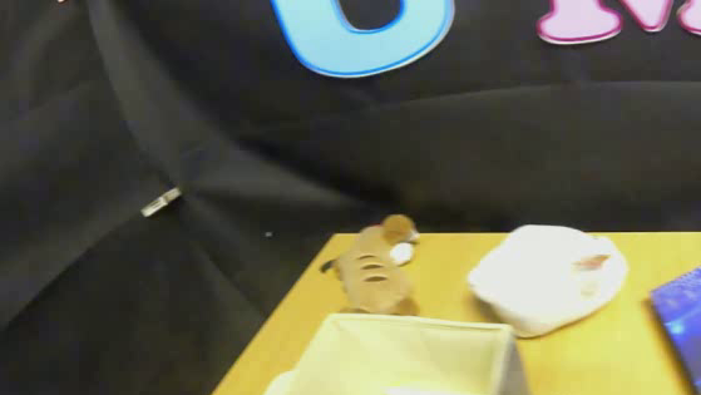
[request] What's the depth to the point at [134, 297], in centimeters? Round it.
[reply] 86
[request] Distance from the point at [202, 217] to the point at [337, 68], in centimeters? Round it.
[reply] 58
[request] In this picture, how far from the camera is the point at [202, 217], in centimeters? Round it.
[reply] 102
